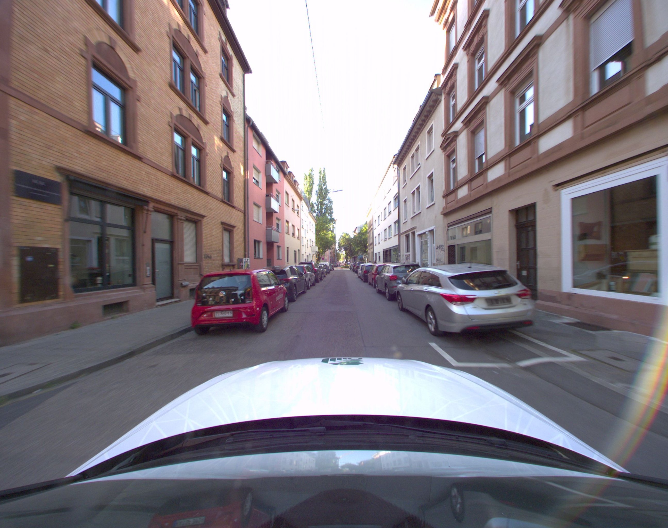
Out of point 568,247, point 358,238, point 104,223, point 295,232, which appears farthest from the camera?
point 358,238

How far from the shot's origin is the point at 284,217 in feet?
89.1

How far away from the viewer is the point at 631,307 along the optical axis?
482 cm

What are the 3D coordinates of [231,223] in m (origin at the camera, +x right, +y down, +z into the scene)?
(-6.21, -2.25, 14.54)

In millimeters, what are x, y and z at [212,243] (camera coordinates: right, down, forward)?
(-6207, -932, 12266)

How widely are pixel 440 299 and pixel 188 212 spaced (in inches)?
401

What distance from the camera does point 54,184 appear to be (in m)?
5.44

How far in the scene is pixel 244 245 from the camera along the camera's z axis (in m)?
16.3

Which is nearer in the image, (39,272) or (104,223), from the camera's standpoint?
(39,272)

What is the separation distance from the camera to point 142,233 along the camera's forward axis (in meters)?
7.98

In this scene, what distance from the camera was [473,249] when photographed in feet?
37.2

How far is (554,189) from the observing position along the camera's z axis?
6521mm

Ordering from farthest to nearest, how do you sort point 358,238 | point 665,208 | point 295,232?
1. point 358,238
2. point 295,232
3. point 665,208

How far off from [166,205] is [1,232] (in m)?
4.62

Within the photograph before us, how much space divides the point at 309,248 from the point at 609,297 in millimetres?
44317

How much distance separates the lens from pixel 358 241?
61256 mm

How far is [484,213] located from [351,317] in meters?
6.91

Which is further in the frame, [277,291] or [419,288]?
[277,291]

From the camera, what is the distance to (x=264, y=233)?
20270 millimetres

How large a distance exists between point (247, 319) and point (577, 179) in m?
8.34

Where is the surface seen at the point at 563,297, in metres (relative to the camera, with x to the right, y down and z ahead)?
(5.66, 0.86, 6.29)

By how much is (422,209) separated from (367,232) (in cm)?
3562

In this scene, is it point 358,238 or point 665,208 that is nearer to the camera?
point 665,208
